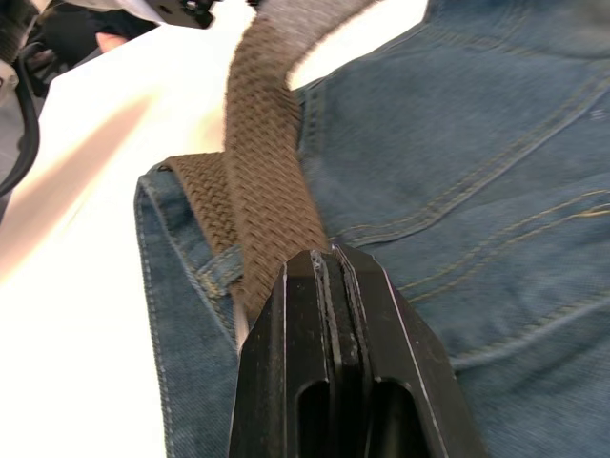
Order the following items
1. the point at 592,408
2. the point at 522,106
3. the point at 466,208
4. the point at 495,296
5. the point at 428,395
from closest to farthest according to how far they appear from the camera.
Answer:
the point at 428,395, the point at 592,408, the point at 495,296, the point at 466,208, the point at 522,106

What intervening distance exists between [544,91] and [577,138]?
34mm

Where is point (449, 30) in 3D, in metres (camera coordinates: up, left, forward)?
(0.109, -0.081, 0.207)

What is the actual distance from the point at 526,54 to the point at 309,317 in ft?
0.635

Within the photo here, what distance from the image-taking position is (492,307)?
10.0 centimetres

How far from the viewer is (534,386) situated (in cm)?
8.6

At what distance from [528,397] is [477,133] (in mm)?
109

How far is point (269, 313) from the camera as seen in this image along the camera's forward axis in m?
0.067

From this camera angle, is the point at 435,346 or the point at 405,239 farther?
the point at 405,239

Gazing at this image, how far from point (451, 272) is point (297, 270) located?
58mm

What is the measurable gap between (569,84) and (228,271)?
17.4 centimetres

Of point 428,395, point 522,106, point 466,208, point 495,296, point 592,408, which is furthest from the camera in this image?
point 522,106

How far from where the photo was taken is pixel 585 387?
8.3 cm

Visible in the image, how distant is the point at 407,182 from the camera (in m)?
0.142

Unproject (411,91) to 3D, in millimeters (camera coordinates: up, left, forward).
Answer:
(62, -50, 174)

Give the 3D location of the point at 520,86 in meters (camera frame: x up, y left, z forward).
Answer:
(0.064, -0.101, 0.172)

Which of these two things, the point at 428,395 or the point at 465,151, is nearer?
the point at 428,395

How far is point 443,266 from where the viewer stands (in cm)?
11.2

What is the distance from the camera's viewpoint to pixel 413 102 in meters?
0.169

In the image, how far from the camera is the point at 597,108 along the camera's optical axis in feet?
0.514

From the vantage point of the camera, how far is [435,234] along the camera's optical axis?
12.3 centimetres

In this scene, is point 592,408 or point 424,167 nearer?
point 592,408

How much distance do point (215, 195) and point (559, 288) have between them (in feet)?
0.336
